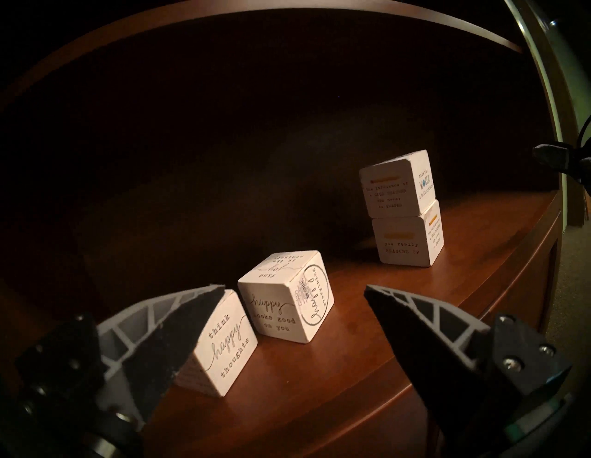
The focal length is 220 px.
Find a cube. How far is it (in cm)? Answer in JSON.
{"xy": [286, 293], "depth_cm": 22.0}
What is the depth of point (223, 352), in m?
0.205
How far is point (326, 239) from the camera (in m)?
0.483
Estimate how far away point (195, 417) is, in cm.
17.3
